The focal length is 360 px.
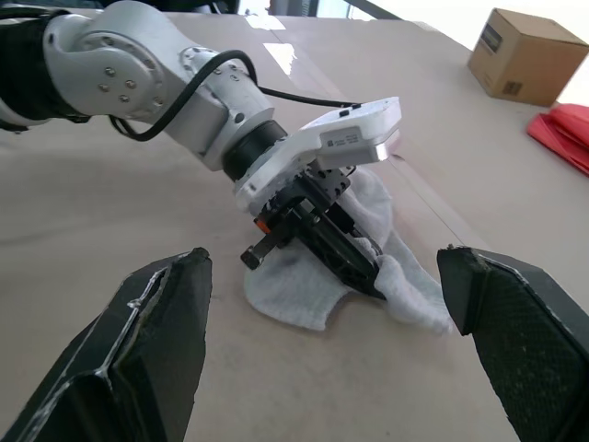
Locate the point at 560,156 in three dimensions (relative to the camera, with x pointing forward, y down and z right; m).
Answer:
(0.422, -0.075, 0.316)

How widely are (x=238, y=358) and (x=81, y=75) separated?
18.5cm

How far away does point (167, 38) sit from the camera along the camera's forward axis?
21.3 centimetres

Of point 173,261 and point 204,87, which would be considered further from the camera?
point 204,87

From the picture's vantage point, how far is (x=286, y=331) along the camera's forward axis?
8.51 inches

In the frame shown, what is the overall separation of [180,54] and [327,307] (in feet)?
0.589

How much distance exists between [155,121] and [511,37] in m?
0.525

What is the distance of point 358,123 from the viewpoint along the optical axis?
0.182m

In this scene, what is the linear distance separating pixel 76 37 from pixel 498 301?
23.8cm

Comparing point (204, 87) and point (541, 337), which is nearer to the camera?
point (541, 337)

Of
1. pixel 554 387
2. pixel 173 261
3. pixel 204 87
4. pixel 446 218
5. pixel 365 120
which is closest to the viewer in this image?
pixel 554 387

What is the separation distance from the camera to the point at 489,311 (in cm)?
8.1

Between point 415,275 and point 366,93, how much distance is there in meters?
0.303

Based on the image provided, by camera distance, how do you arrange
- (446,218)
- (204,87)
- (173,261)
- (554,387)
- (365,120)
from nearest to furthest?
(554,387)
(173,261)
(365,120)
(204,87)
(446,218)

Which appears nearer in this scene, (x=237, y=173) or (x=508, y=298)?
(x=508, y=298)

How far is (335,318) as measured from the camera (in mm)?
226

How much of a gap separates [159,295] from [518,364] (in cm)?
7.3

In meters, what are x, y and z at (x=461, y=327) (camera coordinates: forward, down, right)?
(0.090, 0.027, 0.042)

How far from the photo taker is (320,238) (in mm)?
221

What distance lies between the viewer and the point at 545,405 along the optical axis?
0.064 metres

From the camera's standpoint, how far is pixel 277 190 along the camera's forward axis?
216mm

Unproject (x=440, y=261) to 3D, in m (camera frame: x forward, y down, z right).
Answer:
(0.103, 0.012, 0.042)

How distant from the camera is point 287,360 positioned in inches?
8.00
